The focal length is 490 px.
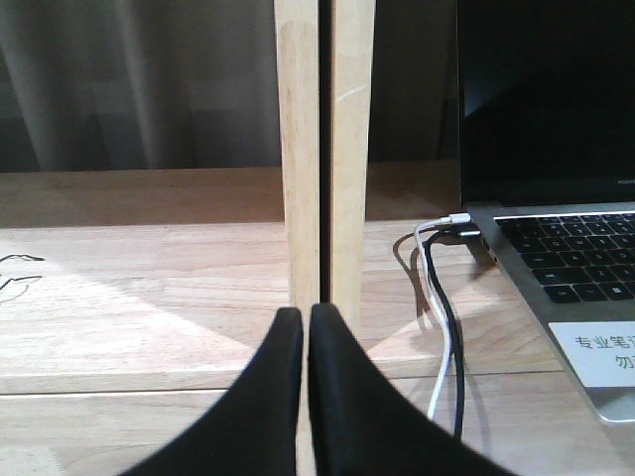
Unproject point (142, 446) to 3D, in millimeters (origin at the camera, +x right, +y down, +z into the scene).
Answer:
(-112, 157, 340)

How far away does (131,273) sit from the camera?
1.275 feet

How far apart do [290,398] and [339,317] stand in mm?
33

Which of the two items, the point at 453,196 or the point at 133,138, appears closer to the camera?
the point at 453,196

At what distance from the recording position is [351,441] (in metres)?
0.065

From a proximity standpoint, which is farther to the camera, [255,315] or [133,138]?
[133,138]

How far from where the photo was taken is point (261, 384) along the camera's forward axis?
0.268ft

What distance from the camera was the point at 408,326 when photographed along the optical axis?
333 millimetres

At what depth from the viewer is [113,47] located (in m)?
0.592

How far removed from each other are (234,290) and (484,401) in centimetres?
18.8

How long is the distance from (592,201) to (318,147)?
1.083 feet

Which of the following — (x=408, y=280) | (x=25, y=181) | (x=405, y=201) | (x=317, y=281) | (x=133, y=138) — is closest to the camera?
(x=317, y=281)

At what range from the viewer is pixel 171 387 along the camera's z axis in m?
0.310

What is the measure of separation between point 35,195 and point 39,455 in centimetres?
27.6

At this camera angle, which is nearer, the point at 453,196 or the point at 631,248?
the point at 631,248

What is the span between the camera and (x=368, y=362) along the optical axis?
0.089m

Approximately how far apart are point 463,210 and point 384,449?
1.333 ft

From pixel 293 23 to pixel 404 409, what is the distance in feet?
0.552

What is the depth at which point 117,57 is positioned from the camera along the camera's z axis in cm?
59.8

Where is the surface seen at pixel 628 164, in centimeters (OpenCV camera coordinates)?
(29.6, -5.0, 45.2)

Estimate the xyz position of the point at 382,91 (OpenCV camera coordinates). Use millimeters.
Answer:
(93, -154, 595)

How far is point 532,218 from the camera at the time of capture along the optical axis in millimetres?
423

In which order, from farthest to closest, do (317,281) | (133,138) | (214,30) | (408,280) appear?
(133,138)
(214,30)
(408,280)
(317,281)
